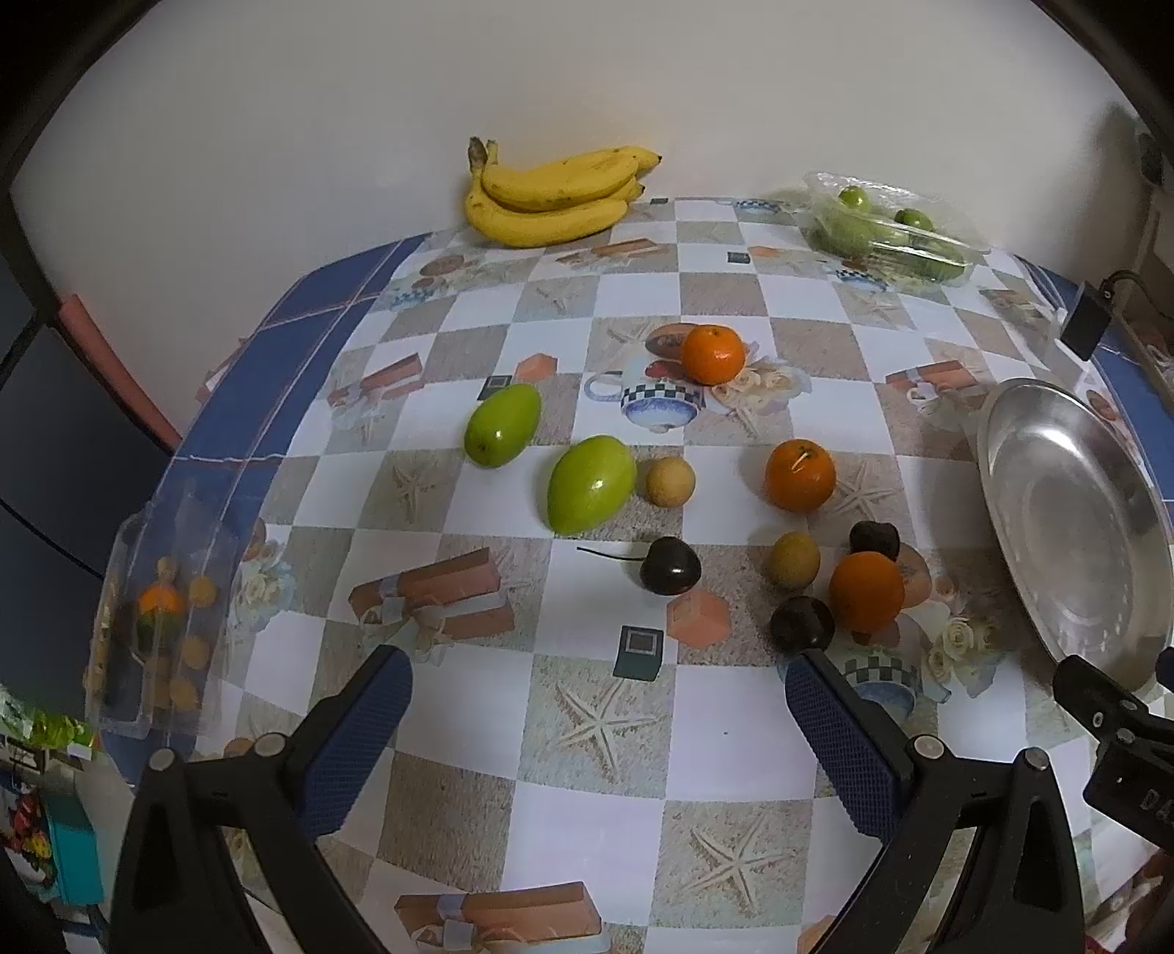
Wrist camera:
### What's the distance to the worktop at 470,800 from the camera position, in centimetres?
17.1 cm or so.

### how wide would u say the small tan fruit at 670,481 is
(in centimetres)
About 2.5 cm.

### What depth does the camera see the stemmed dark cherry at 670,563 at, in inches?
Roughly 7.8 in from the viewpoint.

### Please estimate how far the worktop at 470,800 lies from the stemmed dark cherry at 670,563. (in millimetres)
Somewhere around 144 mm.

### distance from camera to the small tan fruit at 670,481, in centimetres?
About 21.7 cm.

